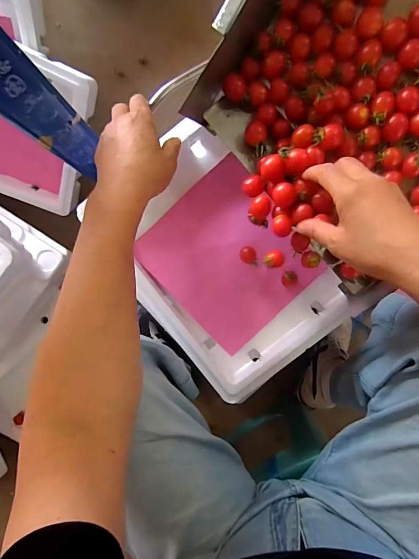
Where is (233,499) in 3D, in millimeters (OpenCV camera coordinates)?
(32, 288, 402)

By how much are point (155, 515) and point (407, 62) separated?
1.762 ft

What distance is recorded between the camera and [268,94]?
391 mm

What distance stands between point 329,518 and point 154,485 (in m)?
0.215

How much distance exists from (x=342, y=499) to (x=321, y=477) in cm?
5.7

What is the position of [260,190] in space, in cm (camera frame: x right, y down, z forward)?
(6.2, -10.0, 39.2)

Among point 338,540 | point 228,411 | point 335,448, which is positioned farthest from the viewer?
point 228,411

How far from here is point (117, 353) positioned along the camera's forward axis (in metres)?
0.281

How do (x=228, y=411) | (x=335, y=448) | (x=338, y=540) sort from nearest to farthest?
(x=338, y=540) < (x=335, y=448) < (x=228, y=411)

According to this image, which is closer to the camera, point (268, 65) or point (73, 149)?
point (268, 65)

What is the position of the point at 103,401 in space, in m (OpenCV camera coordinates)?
(-0.084, 0.100, 0.259)

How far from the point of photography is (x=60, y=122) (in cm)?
39.3

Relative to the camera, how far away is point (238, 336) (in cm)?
49.6

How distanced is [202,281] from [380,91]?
0.307 m

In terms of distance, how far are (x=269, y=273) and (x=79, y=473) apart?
34.7cm

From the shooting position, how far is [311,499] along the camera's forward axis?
15.19 inches

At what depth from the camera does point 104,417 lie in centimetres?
25.4

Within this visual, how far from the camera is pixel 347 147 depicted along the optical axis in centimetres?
37.7

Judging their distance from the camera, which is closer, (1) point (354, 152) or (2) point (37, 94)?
(2) point (37, 94)

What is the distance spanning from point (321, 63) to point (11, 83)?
306 mm

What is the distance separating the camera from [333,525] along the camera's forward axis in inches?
13.93

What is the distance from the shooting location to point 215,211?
1.562ft
